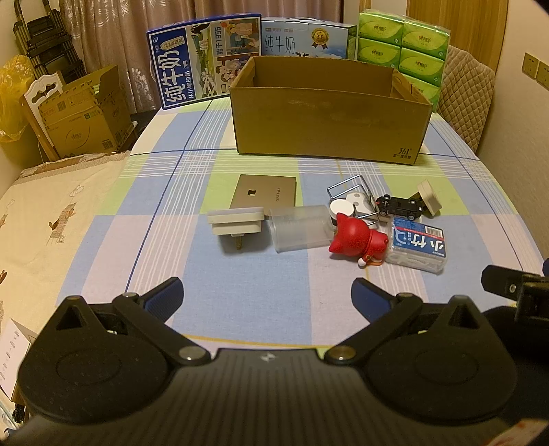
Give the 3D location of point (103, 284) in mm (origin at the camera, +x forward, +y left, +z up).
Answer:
(277, 217, -88)

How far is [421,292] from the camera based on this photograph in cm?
25.9

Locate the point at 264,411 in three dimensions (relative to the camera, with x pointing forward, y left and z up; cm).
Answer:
(4.1, 0.1, -3.9)

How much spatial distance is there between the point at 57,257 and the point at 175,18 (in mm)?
1476

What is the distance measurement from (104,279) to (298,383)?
32.5 cm

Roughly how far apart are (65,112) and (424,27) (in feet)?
4.758

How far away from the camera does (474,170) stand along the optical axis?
0.416 meters

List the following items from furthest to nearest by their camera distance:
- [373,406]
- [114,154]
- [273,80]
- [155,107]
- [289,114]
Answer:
[155,107], [114,154], [273,80], [289,114], [373,406]

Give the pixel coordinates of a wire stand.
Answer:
[353, 194]

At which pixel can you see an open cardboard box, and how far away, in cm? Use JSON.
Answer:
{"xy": [329, 113], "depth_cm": 36.8}

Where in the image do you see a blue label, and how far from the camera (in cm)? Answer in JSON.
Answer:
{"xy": [419, 244], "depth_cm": 26.8}

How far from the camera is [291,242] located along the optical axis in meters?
0.301

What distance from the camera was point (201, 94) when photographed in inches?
23.79

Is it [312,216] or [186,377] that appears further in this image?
[312,216]

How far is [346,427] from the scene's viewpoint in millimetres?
35

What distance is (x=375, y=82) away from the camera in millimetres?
493

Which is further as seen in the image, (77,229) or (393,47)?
(77,229)

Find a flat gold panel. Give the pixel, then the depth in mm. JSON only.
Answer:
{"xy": [264, 190], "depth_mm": 373}

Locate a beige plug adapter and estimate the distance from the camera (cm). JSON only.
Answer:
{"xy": [236, 224], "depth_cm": 28.0}

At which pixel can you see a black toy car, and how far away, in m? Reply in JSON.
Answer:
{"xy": [398, 206], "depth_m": 0.308}

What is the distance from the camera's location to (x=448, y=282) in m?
0.262

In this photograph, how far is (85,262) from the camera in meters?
0.298

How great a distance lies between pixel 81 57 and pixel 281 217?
2055 mm
